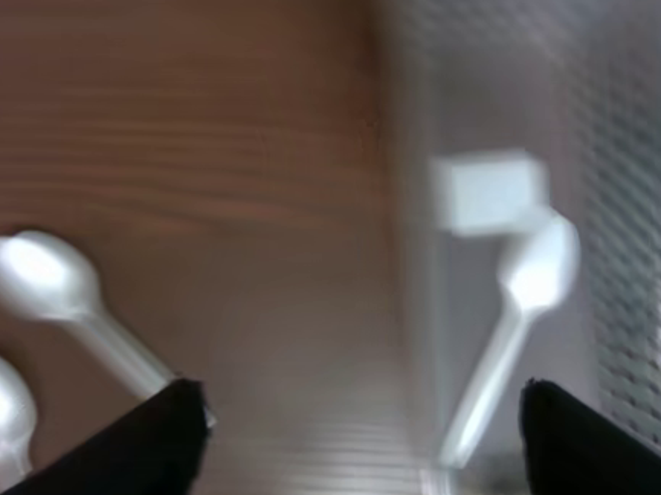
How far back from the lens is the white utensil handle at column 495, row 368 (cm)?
31.2 centimetres

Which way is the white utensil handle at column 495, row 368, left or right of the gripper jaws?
right

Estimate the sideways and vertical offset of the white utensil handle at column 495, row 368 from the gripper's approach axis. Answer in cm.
right 8.7 centimetres, down 14.3 centimetres

